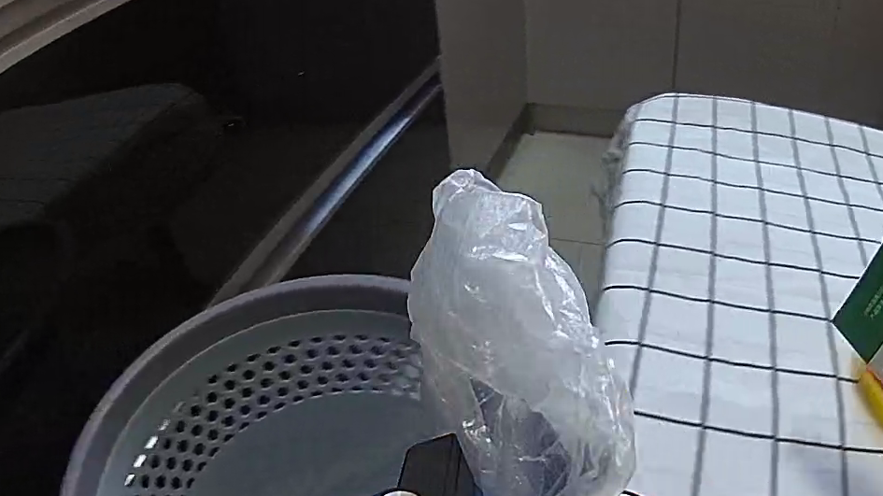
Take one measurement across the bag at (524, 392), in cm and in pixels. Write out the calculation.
Actual size: about 2.7 cm
Opposite edges: (439, 413), (615, 371)
Size in the image = sqrt((615 - 439)^2 + (413 - 371)^2) = 181 px
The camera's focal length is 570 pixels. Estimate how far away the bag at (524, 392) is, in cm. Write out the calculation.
Distance from the camera = focal length * actual size / size in the image = 570 * 2.7 / 181 = 8.5 cm
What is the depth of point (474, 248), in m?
0.09
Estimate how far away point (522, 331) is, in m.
0.08
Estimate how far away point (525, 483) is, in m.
0.07
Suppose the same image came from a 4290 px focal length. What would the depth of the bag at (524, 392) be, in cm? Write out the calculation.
Distance from the camera = focal length * actual size / size in the image = 4290 * 2.7 / 181 = 64.0 cm
